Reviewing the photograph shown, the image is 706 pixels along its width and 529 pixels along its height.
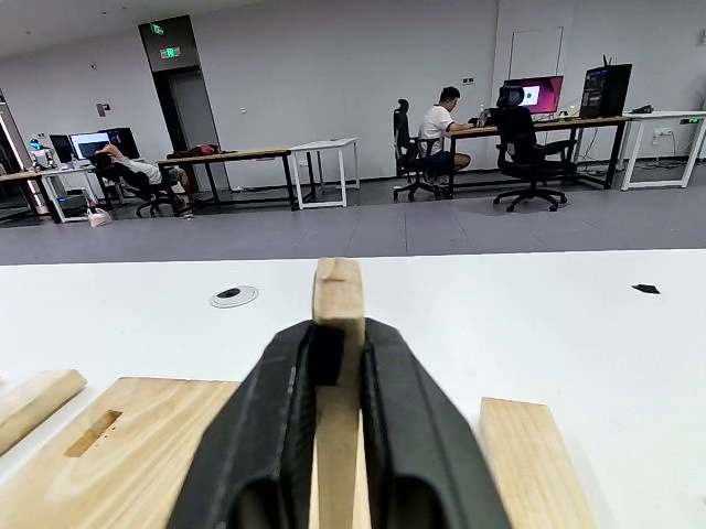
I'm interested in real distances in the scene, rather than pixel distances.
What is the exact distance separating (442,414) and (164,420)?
0.175 metres

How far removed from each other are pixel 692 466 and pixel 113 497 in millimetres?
281

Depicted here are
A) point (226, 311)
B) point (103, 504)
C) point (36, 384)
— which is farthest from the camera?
point (226, 311)

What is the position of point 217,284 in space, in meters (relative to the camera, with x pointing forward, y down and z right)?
(0.423, -0.011, -0.164)

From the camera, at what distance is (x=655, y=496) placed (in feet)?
0.512

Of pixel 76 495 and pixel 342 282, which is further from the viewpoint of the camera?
pixel 76 495

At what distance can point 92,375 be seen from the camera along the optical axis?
0.956 ft

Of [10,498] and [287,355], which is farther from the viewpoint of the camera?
[10,498]

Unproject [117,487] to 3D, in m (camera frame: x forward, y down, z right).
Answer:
(0.153, 0.089, -0.106)

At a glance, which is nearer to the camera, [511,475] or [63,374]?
[511,475]

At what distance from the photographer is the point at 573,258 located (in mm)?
377

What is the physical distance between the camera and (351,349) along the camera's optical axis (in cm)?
8.0

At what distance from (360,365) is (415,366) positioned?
0.051 feet

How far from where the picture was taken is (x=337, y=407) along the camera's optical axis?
88mm

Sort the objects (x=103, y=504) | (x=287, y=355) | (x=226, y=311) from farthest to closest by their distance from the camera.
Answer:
(x=226, y=311), (x=103, y=504), (x=287, y=355)

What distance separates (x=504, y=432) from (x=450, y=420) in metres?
0.133

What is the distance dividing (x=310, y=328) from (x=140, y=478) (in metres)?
0.138

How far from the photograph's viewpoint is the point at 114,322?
0.374 meters

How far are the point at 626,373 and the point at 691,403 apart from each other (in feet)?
0.118

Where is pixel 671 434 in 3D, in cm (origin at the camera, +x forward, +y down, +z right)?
(18.3, 7.8, 18.0)

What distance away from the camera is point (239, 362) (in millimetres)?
286

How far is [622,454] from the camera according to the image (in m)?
0.177

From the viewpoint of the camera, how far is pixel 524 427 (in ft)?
0.568
